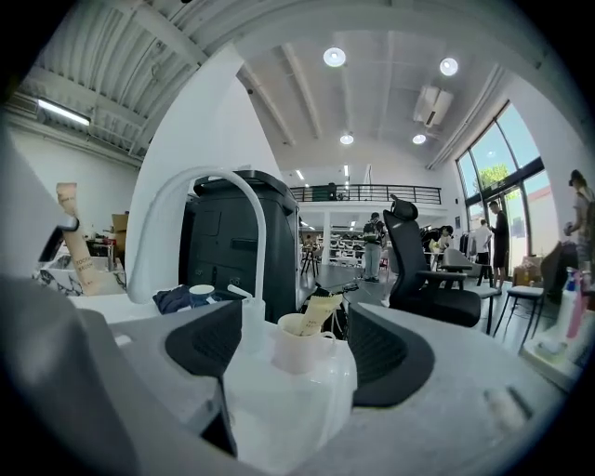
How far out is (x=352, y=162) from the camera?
16.064 feet

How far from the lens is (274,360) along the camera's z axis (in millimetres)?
223

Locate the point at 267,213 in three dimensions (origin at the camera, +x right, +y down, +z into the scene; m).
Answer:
(-0.126, -0.100, 0.590)

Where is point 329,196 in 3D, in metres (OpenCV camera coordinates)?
(1.289, -1.578, 5.344)

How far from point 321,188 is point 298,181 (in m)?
1.24

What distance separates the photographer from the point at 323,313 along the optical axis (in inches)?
7.03

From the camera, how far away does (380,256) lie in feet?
9.04

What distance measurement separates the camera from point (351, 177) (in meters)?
5.25

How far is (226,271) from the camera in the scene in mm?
562

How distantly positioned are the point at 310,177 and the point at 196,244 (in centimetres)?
596.6

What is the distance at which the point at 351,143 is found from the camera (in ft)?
15.29

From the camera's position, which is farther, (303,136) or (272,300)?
(303,136)

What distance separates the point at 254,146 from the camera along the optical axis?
7.257ft

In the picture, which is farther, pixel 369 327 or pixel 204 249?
pixel 204 249

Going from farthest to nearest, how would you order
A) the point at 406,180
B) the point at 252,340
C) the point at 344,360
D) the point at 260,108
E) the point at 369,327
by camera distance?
the point at 406,180
the point at 260,108
the point at 252,340
the point at 344,360
the point at 369,327

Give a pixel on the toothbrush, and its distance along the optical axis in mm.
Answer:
[322, 310], 175 mm

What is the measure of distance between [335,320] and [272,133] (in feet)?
20.94

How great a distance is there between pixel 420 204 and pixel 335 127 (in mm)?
4156

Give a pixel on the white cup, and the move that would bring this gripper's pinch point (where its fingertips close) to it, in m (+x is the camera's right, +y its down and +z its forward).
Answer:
[300, 346], offset (0.014, 0.131, 0.095)
